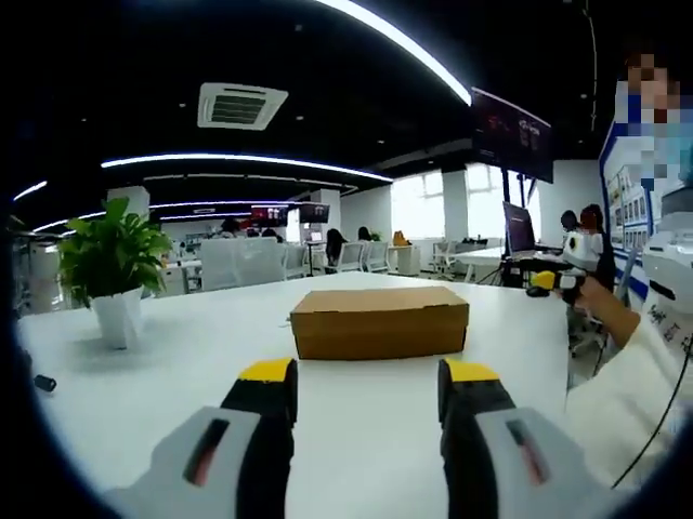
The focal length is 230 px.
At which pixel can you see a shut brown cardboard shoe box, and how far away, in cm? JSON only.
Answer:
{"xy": [379, 322], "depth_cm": 35.4}

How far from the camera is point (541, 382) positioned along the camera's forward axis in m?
0.221

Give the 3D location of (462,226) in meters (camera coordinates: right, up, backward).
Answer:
(2.232, 0.808, -4.736)

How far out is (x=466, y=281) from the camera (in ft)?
7.454

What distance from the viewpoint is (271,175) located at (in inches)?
191.49

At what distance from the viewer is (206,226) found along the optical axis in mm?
4780

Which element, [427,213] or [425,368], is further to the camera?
[427,213]

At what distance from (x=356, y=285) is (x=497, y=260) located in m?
1.649

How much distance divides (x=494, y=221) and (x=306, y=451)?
5076 millimetres

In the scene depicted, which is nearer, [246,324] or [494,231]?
[246,324]

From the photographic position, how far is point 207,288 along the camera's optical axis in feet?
3.017

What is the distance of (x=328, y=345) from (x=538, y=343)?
0.407 m

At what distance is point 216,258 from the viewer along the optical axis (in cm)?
98.0

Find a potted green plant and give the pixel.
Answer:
(107, 270)

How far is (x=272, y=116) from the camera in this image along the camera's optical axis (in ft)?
6.965

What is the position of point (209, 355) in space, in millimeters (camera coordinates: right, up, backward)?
(-301, -181, -344)

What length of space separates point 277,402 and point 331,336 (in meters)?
0.296

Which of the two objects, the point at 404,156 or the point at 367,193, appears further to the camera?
the point at 367,193

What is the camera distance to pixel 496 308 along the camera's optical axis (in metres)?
0.561

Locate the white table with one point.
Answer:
(152, 378)
